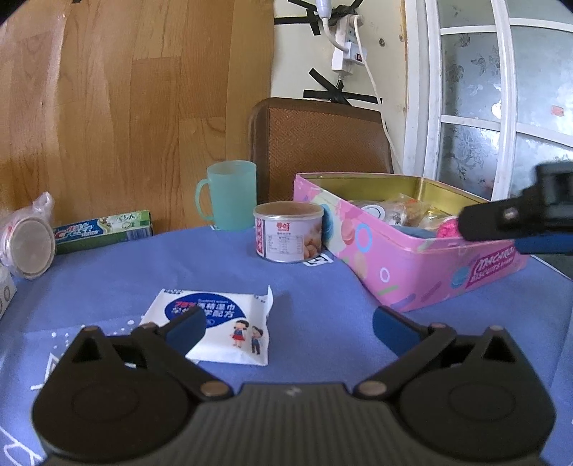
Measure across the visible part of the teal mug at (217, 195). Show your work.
Physical size ≈ 9.6 cm
Endpoints: (195, 195), (256, 195)
Apparent size = 256 - 195 = 61 px
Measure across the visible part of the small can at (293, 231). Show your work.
Physical size ≈ 7.5 cm
Endpoints: (255, 231), (321, 231)
Apparent size = 321 - 255 = 66 px
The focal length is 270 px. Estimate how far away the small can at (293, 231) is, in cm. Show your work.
Distance from the camera = focal length · physical size / apparent size = 270 · 7.5 / 66 = 30.7 cm
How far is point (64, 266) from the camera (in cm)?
26.5
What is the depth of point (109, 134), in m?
0.34
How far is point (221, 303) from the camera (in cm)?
20.3
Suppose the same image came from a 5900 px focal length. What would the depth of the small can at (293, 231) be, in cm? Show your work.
Distance from the camera = focal length · physical size / apparent size = 5900 · 7.5 / 66 = 670.5 cm
